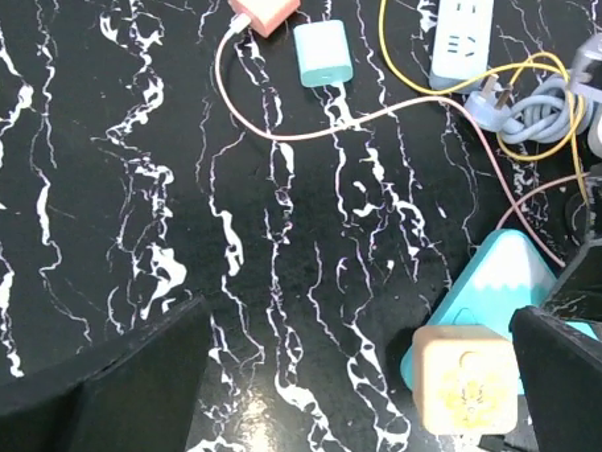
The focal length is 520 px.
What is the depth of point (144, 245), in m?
0.403
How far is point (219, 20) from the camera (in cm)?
44.4
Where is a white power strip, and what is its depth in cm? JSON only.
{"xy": [465, 15], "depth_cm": 41.9}
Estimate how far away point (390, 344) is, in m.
0.393
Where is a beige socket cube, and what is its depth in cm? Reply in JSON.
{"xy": [465, 365], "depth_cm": 29.9}
